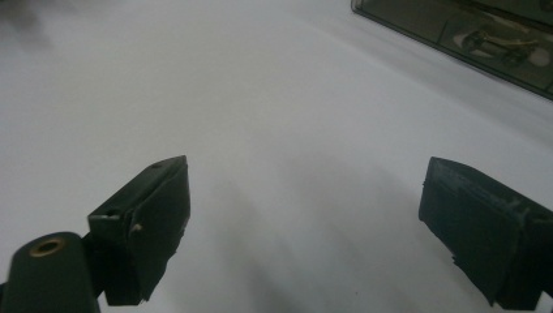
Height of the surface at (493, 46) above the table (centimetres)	1.6
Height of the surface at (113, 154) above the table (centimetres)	0.0
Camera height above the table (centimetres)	12.9
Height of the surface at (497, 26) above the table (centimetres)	2.7
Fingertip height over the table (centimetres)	3.4
